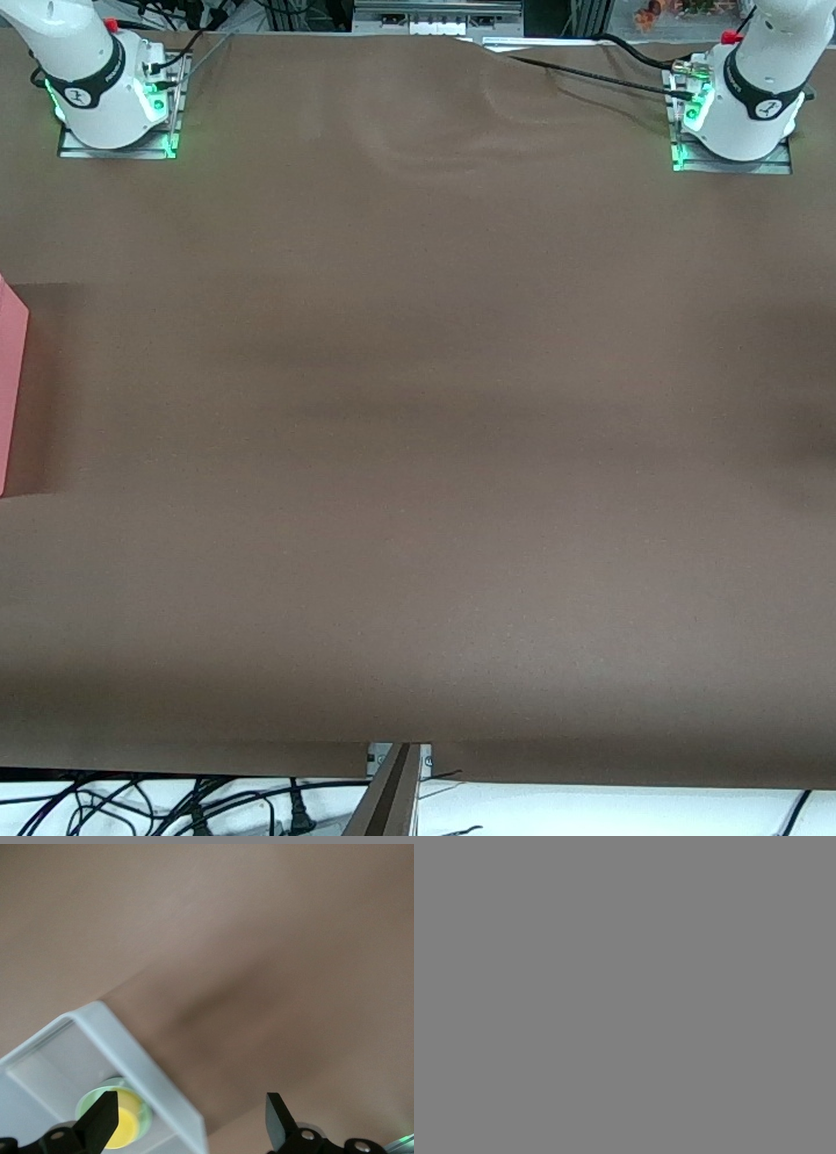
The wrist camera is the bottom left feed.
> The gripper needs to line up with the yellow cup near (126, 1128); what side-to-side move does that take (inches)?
4.7 in to the left
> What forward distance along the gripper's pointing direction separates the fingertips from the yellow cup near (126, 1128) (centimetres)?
21.3 cm
